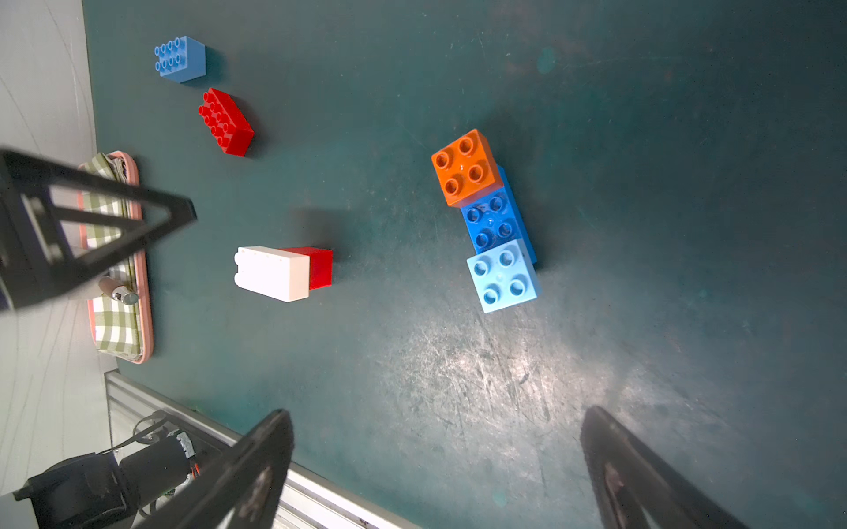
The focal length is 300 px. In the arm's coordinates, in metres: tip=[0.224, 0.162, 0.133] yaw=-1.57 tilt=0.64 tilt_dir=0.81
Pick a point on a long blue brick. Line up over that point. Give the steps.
Long blue brick: pixel (492, 221)
Where the gripper would land: (513, 332)
Error right in the image ≈ -0.010 m
Error up in the image ≈ 0.071 m
Image right, in the arm's axes = (cos(yaw), sin(yaw)) = (cos(-1.57), sin(-1.57)) = (0.001, -1.000)
Image up, in the arm's axes = (-sin(yaw), cos(yaw)) = (1.000, 0.001)
Move = error right * image right + error up * image up = -0.010 * (0.001, -1.000) + 0.071 * (1.000, 0.001) = (0.071, 0.010) m
New position = tip + move = (0.224, 0.162) + (0.071, 0.010) = (0.295, 0.172) m
Distance to move = sqrt(0.071^2 + 0.010^2) = 0.072 m
Already lined up (within 0.02 m)? 0.072 >= 0.02, so no
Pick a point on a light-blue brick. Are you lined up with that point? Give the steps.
Light-blue brick: pixel (502, 277)
Where the gripper would land: (513, 332)
Error right in the image ≈ 0.001 m
Error up in the image ≈ 0.040 m
Image right, in the arm's axes = (cos(yaw), sin(yaw)) = (cos(-1.57), sin(-1.57)) = (0.001, -1.000)
Image up, in the arm's axes = (-sin(yaw), cos(yaw)) = (1.000, 0.001)
Move = error right * image right + error up * image up = 0.001 * (0.001, -1.000) + 0.040 * (1.000, 0.001) = (0.040, -0.001) m
New position = tip + move = (0.224, 0.162) + (0.040, -0.001) = (0.264, 0.161) m
Distance to move = sqrt(0.040^2 + (-0.001)^2) = 0.040 m
Lined up (within 0.02 m)? 0.040 >= 0.02, so no
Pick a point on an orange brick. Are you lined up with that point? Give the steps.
Orange brick: pixel (465, 168)
Where the gripper would land: (513, 332)
Error right in the image ≈ -0.021 m
Error up in the image ≈ 0.099 m
Image right, in the arm's axes = (cos(yaw), sin(yaw)) = (cos(-1.57), sin(-1.57)) = (0.001, -1.000)
Image up, in the arm's axes = (-sin(yaw), cos(yaw)) = (1.000, 0.001)
Move = error right * image right + error up * image up = -0.021 * (0.001, -1.000) + 0.099 * (1.000, 0.001) = (0.099, 0.021) m
New position = tip + move = (0.224, 0.162) + (0.099, 0.021) = (0.323, 0.183) m
Distance to move = sqrt(0.099^2 + 0.021^2) = 0.101 m
Lined up (within 0.02 m)? 0.101 >= 0.02, so no
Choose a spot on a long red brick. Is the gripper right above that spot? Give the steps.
Long red brick: pixel (226, 124)
Where the gripper would land: (513, 332)
Error right in the image ≈ -0.293 m
Error up in the image ≈ 0.176 m
Image right, in the arm's axes = (cos(yaw), sin(yaw)) = (cos(-1.57), sin(-1.57)) = (0.001, -1.000)
Image up, in the arm's axes = (-sin(yaw), cos(yaw)) = (1.000, 0.001)
Move = error right * image right + error up * image up = -0.293 * (0.001, -1.000) + 0.176 * (1.000, 0.001) = (0.176, 0.293) m
New position = tip + move = (0.224, 0.162) + (0.176, 0.293) = (0.400, 0.455) m
Distance to move = sqrt(0.176^2 + 0.293^2) = 0.342 m
Lined up (within 0.02 m)? 0.342 >= 0.02, so no
